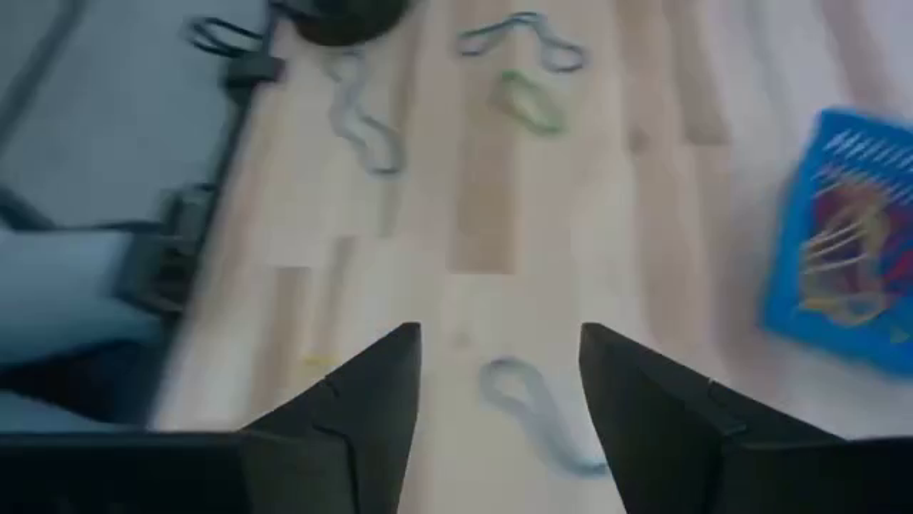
Say how the jaws should travel, in their own frame, to arrive at the blue basket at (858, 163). Use inches. Reply in plain English.

For the tool tip to get to the blue basket, move it 10.2 in right, 0.3 in up and 8.7 in forward.

